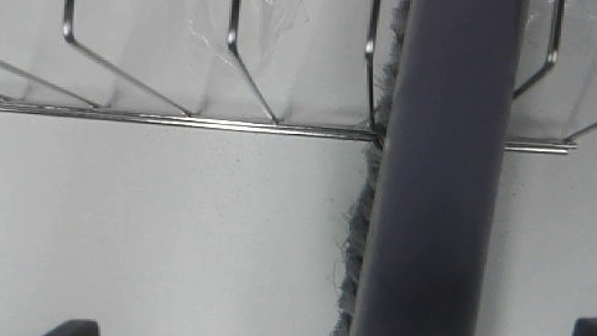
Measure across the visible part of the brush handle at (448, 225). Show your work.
True span ≈ 2.9 cm
Edge pixels: (373, 214), (490, 232)
Span in pixels = √((490 − 373)² + (232 − 214)²) = 118 px
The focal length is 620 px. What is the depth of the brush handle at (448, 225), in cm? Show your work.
Depth = focal length × true span ÷ span in pixels = 620 × 2.9 ÷ 118 = 15.2 cm
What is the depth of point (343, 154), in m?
0.253
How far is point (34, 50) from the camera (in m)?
0.258
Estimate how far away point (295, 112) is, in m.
0.255
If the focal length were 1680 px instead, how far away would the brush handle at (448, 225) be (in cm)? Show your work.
Depth = focal length × true span ÷ span in pixels = 1680 × 2.9 ÷ 118 = 41.3 cm
